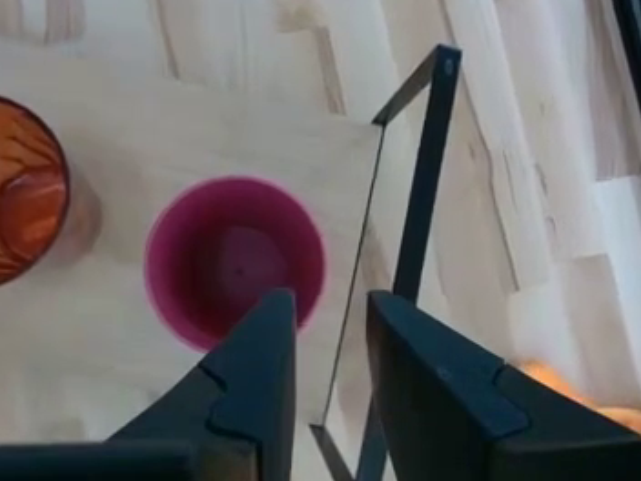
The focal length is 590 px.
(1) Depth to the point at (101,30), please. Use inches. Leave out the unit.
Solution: 16.6
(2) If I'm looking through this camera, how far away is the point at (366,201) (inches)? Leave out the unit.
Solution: 15.7
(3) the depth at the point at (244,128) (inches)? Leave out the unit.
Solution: 15.4
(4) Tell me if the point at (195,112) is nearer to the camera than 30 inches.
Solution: Yes
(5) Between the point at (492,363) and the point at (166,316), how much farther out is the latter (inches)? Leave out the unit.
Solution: 6.5
